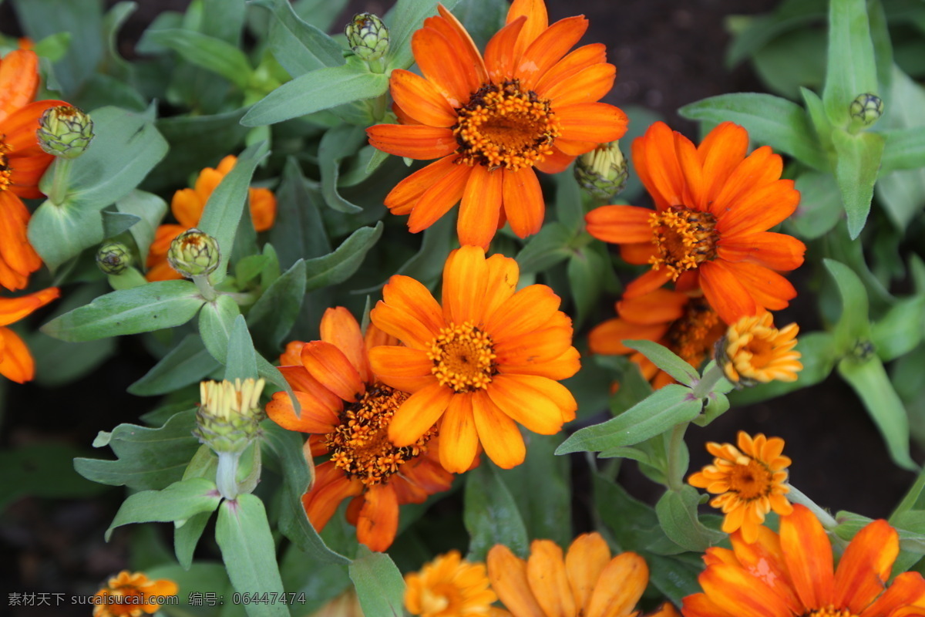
Prompt: How much is the width of the flower center at column 371, row 436?
Response: Roughly 21 millimeters.

Prompt: Determine whether the yellow flower at column 746, row 482 is narrower than 10 millimeters. Return a boolean.
Response: False

Prompt: distance camera the yellow flower at column 746, row 482
Response: Roughly 248 millimeters.

Prompt: what is distance of the flower center at column 371, row 436 to the camera
Response: Roughly 259 millimeters.

